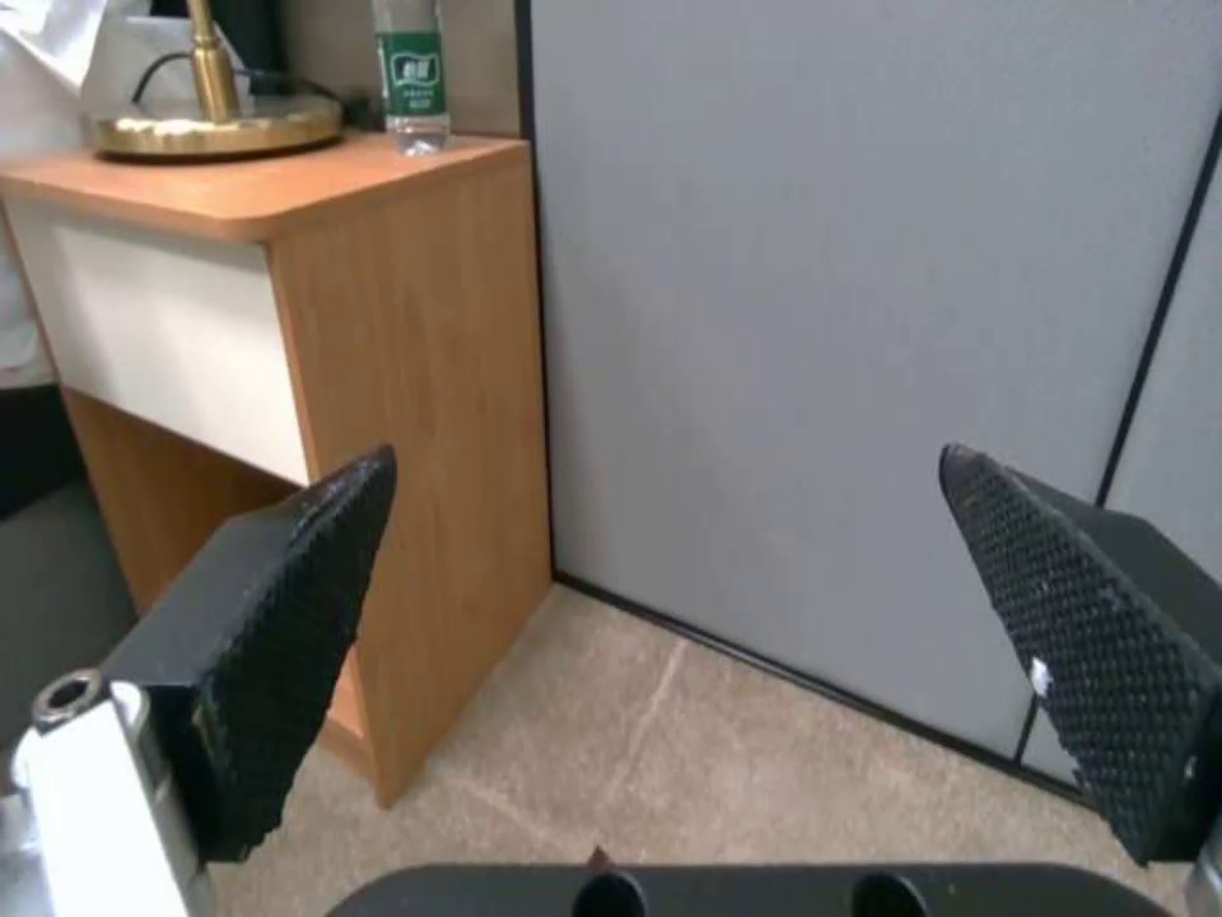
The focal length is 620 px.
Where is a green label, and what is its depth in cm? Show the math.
Position in the image: (414, 80)
Edges: (383, 76), (441, 71)
Size in pixels = sqrt((441 - 383)^2 + (76 - 71)^2) = 58 px
Real size ≈ 5.4 cm
Distance = focal length * real size / size in pixels = 620 * 5.4 / 58 = 57.7 cm
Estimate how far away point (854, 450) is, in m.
0.60
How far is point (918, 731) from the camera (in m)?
0.67
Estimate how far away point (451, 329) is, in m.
0.59
